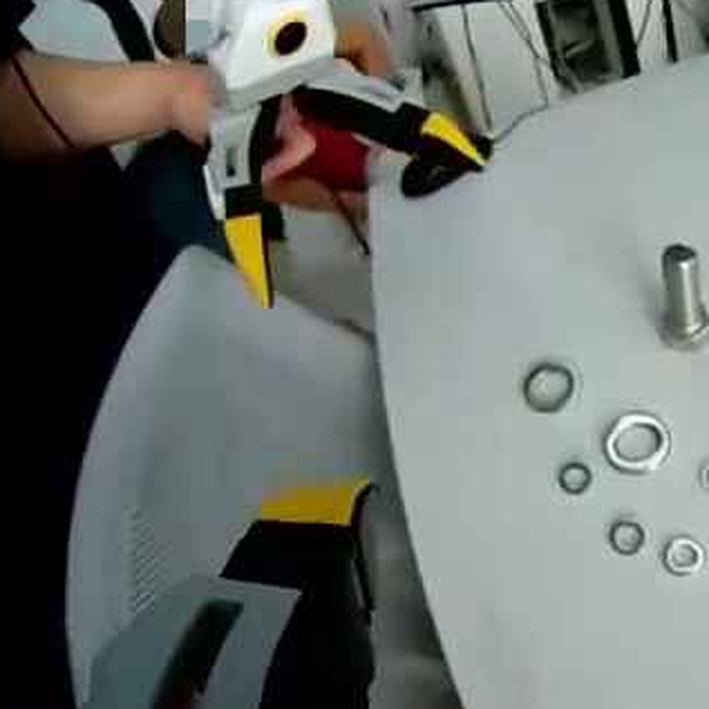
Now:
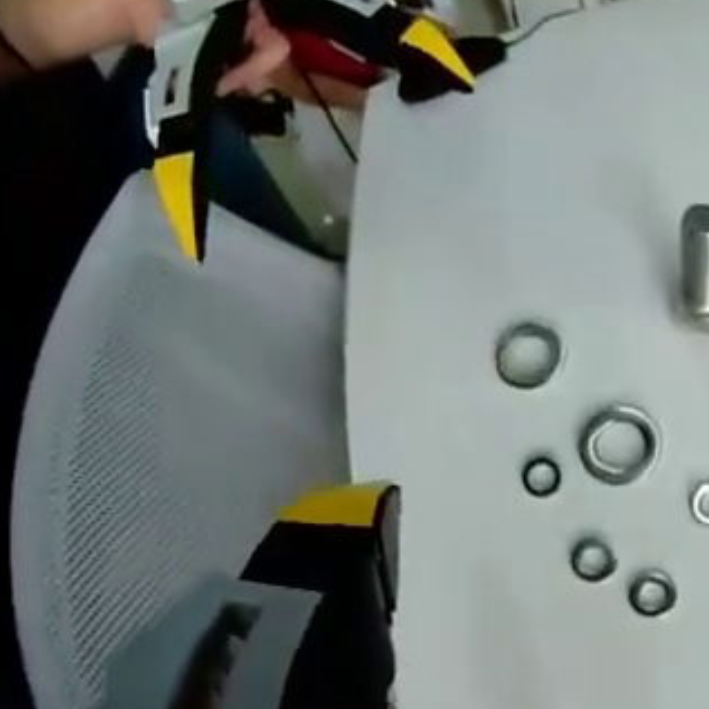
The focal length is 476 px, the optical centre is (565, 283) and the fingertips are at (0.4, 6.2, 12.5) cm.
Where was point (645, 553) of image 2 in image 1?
[670, 524]
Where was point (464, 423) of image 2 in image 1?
[502, 446]
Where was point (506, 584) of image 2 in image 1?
[555, 570]
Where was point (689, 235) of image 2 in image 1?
[669, 271]
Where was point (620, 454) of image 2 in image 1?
[638, 450]
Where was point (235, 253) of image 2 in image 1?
[284, 321]
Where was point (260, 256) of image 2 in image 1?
[303, 325]
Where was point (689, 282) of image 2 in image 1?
[674, 310]
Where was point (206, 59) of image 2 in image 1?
[256, 143]
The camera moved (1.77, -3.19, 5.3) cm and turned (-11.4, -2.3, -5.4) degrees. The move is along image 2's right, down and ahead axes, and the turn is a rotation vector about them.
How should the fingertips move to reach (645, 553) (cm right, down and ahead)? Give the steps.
In image 1: (670, 524)
Lens distortion: large, but it mostly cancels out here
Corrected for the turn = (670, 524) rotated by (11.4, 2.3, 5.4) degrees = (664, 425)
Shift in y = 425 - 553 = -128 px
Pixels from centre = 425 - 283 = 142 px
Depth = (focal length * move down - pixels from centre * move ahead) / shift = (476 * (-3.19) - 142 * 5.3) / (-128) = (-1518.44 - 752.6) / (-128) = -2271.04 / (-128) = 17.7 cm
Right of the camera: about 3.4 cm
Down from the camera: about 11.5 cm
From the fingertips = (right, down, depth) - fingertips = (3.4, 11.5, 17.7) - (0.4, 6.2, 12.5) = (3.0, 5.3, 5.2) cm
Would the fingertips close on that exact spot? no
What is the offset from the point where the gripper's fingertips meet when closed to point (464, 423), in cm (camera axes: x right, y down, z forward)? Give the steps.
In image 1: (502, 446)
Lens distortion: small
Corrected for the turn = (502, 446) rotated by (11.4, 2.3, 5.4) degrees = (514, 340)
Shift in y = 340 - 423 = -83 px
Pixels from centre = 340 - 283 = 57 px
Depth = (focal length * move down - pixels from centre * move ahead) / shift = (476 * (-3.19) - 57 * 5.3) / (-83) = (-1518.44 - 302.1) / (-83) = -1820.54 / (-83) = 21.9 cm
Right of the camera: about -4.9 cm
Down from the camera: about 6.8 cm
From the fingertips = (right, down, depth) - fingertips = (-4.9, 6.8, 21.9) - (0.4, 6.2, 12.5) = (-5.3, 0.6, 9.4) cm
Would the fingertips close on that exact spot? no
